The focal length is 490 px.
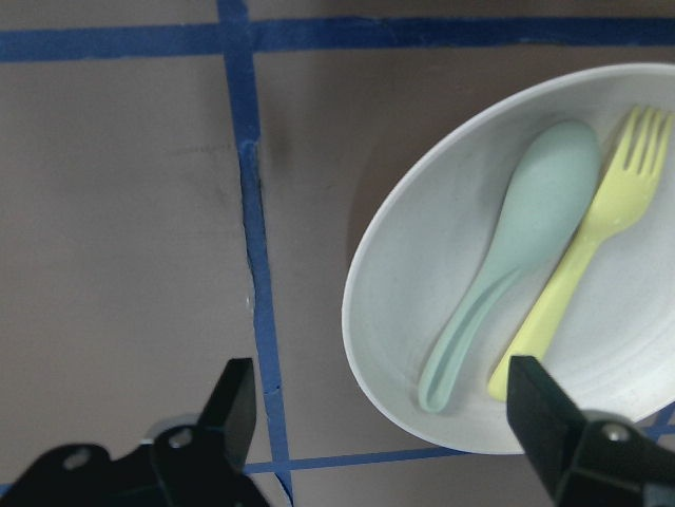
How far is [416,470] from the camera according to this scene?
310 mm

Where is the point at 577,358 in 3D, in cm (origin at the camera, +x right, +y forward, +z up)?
(12.2, 26.0, -5.6)

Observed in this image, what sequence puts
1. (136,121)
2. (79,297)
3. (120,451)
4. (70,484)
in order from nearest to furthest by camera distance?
(70,484) < (136,121) < (79,297) < (120,451)

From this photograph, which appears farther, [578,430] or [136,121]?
[136,121]

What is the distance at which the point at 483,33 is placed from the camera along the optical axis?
17.3 cm

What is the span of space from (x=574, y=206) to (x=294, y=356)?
14.5cm

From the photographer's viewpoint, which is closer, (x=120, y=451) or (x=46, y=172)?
(x=46, y=172)

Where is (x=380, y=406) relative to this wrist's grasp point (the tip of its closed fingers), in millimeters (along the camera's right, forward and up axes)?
(4, 67, -32)

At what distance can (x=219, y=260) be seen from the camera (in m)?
0.212

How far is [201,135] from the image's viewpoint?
18.3cm

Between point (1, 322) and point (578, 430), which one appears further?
point (1, 322)

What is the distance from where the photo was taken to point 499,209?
0.210m

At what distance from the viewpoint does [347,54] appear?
173 mm

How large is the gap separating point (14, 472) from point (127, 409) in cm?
8.5

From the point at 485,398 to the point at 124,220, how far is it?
19.6 centimetres

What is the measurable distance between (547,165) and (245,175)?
11.6cm

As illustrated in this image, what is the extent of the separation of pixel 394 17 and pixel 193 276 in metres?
0.132

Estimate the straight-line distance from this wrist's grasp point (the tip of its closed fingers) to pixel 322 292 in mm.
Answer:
74

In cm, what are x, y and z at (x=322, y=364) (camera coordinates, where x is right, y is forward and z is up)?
(-1.2, 25.1, -5.8)

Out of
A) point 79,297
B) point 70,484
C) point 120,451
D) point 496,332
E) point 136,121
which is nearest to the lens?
point 70,484

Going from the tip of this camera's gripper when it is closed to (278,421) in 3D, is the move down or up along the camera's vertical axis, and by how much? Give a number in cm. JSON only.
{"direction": "down", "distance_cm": 5.5}

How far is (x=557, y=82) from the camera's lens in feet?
0.518

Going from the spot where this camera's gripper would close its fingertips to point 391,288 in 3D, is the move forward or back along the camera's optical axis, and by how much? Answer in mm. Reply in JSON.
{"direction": "forward", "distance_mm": 55}

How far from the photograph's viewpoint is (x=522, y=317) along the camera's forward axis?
23.9cm

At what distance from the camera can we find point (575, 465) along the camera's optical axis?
8.4 cm

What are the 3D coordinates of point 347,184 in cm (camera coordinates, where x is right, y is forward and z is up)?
(0.1, 19.9, 2.7)

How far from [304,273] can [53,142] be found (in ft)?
0.357
